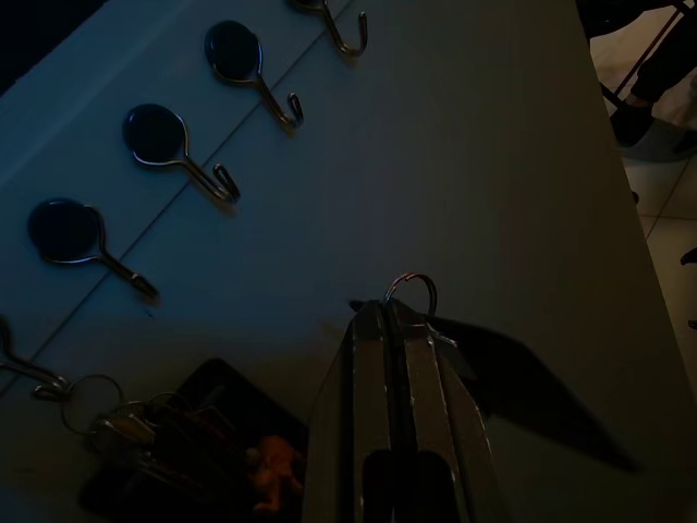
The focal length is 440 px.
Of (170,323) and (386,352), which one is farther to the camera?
(170,323)

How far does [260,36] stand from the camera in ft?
0.52

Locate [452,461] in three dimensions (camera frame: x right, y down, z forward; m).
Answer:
(0.016, 0.030, 0.065)

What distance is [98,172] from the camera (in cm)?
13.7

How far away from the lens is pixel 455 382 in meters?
0.08

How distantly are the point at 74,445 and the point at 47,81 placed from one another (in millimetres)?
117

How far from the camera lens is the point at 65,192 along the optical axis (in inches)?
5.24

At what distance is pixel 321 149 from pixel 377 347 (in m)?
0.11

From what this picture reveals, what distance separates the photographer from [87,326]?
0.14m

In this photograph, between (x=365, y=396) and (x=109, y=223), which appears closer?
(x=365, y=396)

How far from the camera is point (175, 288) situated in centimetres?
15.6

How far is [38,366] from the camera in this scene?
136mm

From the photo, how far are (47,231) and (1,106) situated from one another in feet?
0.12

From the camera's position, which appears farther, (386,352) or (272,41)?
(272,41)

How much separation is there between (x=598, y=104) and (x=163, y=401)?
31.2cm

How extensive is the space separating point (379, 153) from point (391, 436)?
147 millimetres

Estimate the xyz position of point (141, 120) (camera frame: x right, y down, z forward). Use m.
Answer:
(-0.068, -0.046, 0.140)

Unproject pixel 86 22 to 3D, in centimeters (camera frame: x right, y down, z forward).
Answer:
(-7.9, -7.2, 13.0)

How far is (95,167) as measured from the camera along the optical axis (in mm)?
136

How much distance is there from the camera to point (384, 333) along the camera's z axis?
0.09 m

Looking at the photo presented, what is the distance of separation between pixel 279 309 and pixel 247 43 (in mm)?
102
